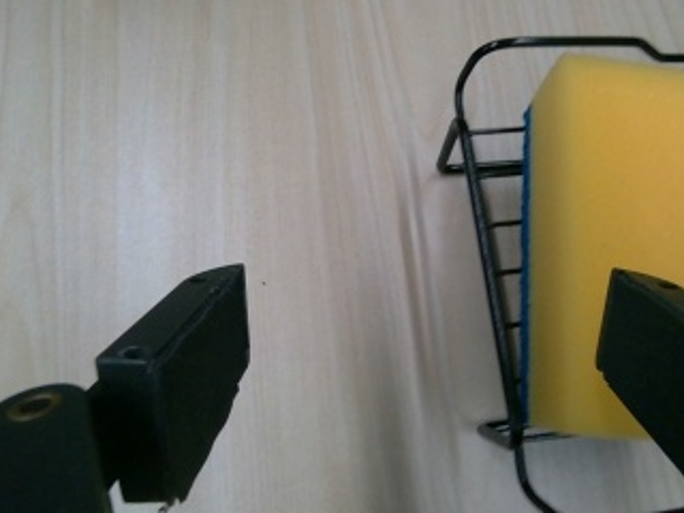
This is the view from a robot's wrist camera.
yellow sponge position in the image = [663, 246]
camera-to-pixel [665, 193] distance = 0.129 metres
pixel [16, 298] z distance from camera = 0.184 metres
